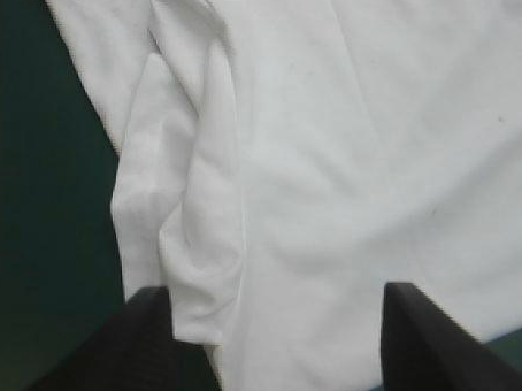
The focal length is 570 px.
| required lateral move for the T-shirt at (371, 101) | Right |
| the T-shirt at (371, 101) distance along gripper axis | 243 mm |
